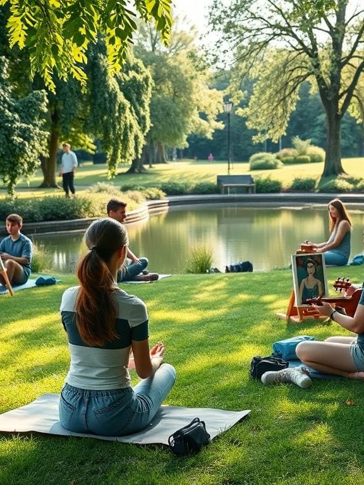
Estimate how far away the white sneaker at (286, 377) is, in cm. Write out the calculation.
Opposite edges: (261, 376), (312, 381)
True span parallel to the image plane ~ 39.0 cm
Span in the image = sqrt((312 - 261)**2 + (381 - 376)**2) = 51 px
Focal length ~ 650 px
Depth = focal length * true span / span in the image = 650 * 39.0 / 51 = 497.1 cm
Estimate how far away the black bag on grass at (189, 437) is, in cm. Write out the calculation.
Opposite edges: (170, 450), (205, 425)
True span parallel to the image plane ~ 24.3 cm
Span in the image = sqrt((205 - 170)**2 + (450 - 425)**2) = 43 px
Depth = focal length * true span / span in the image = 650 * 24.3 / 43 = 367.3 cm
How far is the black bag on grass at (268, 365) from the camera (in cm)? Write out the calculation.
Opposite edges: (251, 377), (287, 361)
True span parallel to the image plane ~ 31.2 cm
Span in the image = sqrt((287 - 251)**2 + (377 - 361)**2) = 39 px
Depth = focal length * true span / span in the image = 650 * 31.2 / 39 = 520.0 cm
